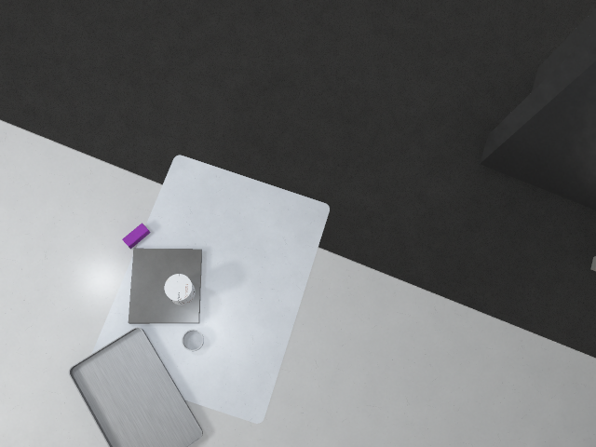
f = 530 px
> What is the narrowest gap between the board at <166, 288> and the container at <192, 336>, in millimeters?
10
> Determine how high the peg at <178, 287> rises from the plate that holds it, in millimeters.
55
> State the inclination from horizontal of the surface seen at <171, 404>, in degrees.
0
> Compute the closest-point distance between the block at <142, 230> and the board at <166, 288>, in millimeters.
6
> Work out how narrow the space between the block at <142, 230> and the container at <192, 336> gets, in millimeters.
169
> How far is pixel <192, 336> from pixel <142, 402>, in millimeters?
123
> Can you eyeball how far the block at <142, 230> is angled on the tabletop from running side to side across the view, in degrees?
44
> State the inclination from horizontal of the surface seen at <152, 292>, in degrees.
0
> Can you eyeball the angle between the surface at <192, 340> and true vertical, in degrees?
90
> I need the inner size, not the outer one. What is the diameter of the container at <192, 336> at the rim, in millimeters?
31
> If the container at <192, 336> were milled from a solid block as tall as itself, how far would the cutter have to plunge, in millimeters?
12
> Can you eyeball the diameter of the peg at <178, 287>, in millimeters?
42
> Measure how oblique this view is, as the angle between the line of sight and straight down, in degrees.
17
